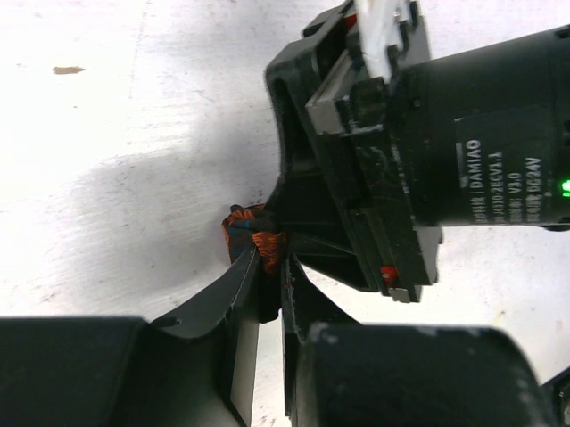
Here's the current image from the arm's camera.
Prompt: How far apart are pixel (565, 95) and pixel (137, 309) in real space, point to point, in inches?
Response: 7.8 inches

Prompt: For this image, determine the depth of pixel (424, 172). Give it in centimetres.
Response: 10.1 centimetres

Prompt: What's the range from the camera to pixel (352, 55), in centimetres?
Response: 8.9 centimetres

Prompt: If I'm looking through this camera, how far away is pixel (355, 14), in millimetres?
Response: 105 millimetres

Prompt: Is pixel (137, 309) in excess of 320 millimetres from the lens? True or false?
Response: false

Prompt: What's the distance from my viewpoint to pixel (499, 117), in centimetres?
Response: 8.9 centimetres

